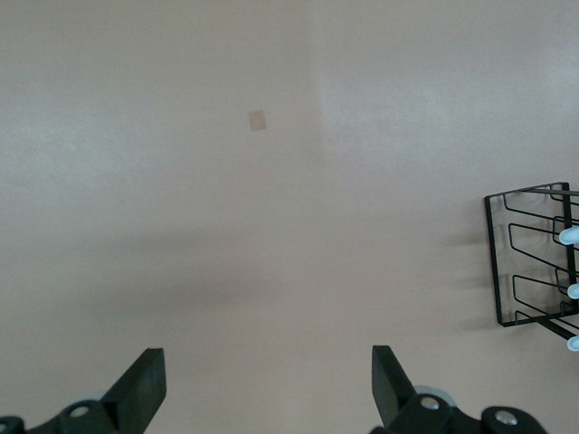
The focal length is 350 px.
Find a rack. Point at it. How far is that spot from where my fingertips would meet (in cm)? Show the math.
Where the fingertips would meet: at (270, 353), depth ≈ 16.4 cm
Rack: at (534, 266), depth ≈ 58.1 cm
Forward = object depth - fingertip depth = 58.1 - 16.4 = 41.7 cm
Right of the fingertips ≈ 41.5 cm
Down from the fingertips ≈ 1.4 cm
Distance = √(forward² + right² + down²) = √(41.7² + 41.5² + 1.4²) = 58.8 cm
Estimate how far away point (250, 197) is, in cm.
56.2
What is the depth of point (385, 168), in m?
0.558
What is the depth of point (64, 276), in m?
0.577
